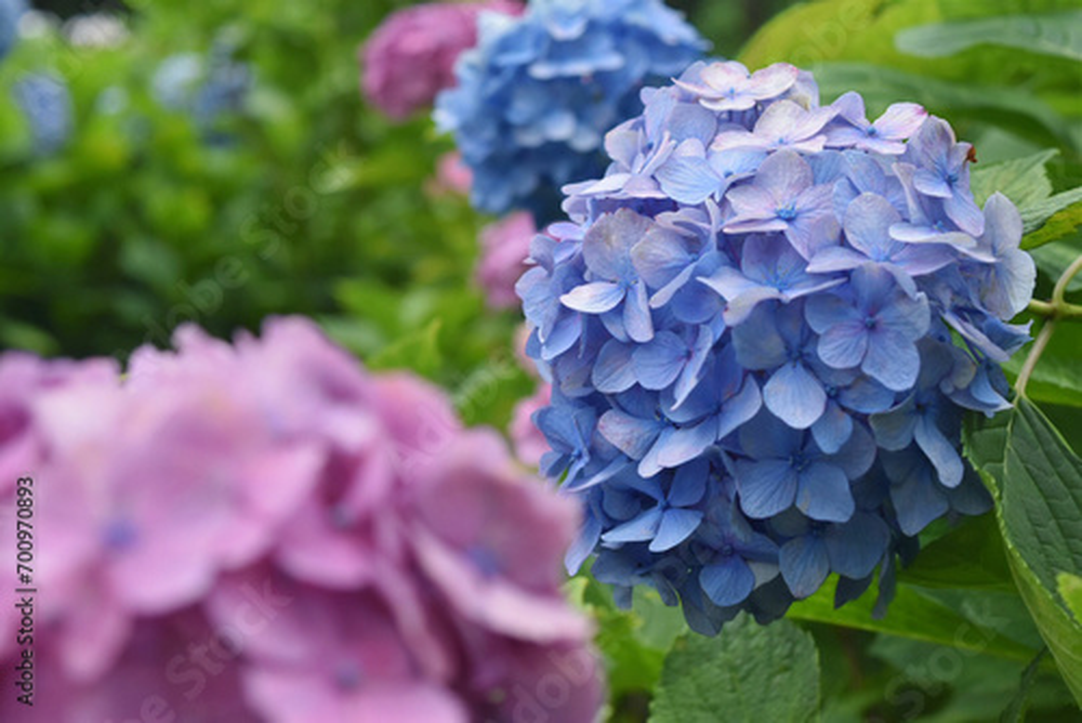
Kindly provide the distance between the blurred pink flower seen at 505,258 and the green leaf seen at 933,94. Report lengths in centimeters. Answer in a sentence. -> A string stretched from the blurred pink flower seen at 505,258 to the green leaf seen at 933,94 would measure 43.3 cm.
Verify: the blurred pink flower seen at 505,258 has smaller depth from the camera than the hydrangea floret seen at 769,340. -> No
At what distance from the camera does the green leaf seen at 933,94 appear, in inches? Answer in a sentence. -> From the lens, the green leaf seen at 933,94 is about 31.2 in away.
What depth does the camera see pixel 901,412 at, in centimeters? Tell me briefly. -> The camera sees pixel 901,412 at a depth of 54.9 cm.
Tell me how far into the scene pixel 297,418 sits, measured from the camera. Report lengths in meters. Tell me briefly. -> Measured from the camera, pixel 297,418 is 0.426 m away.
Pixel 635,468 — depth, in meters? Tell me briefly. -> The camera sees pixel 635,468 at a depth of 0.567 m.
